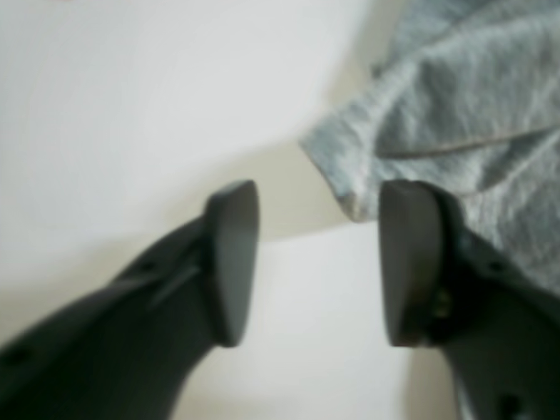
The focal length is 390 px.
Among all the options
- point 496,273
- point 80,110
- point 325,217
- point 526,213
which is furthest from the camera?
point 80,110

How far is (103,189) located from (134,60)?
7.0cm

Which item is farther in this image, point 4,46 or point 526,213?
point 4,46

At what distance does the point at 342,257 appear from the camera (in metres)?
0.17

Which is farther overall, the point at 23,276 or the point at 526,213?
the point at 23,276

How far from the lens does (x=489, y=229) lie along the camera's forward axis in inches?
5.67

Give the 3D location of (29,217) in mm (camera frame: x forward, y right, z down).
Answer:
(246, -145, 5)

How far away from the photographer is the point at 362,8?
0.17 m

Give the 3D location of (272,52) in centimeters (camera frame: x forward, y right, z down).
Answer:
(18.2, -0.2, -7.2)

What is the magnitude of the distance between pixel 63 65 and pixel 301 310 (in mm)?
185

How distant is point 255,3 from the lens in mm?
185

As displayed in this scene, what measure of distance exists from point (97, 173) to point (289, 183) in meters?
0.11

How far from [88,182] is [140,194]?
3.5 cm

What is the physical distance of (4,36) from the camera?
0.25 metres

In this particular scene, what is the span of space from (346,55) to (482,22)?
55 mm

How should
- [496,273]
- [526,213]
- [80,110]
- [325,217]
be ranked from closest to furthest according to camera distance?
[496,273] → [526,213] → [325,217] → [80,110]

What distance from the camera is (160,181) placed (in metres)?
0.21

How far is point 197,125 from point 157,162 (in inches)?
1.17

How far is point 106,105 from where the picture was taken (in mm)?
220

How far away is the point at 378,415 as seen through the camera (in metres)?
0.17

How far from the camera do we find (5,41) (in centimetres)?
24.7

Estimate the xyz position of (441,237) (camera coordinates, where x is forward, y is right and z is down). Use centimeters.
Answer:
(8.0, 3.5, 0.6)

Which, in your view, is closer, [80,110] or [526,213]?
[526,213]
